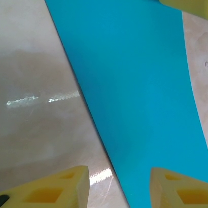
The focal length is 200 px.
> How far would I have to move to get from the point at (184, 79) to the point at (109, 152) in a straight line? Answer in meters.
0.090 m
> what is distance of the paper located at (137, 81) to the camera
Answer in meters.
0.134 m
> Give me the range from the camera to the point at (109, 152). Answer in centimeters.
12.2 cm
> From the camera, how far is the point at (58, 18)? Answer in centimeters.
10.5 cm
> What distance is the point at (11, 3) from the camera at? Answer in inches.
3.7 in
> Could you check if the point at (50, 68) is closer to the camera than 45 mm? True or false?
false
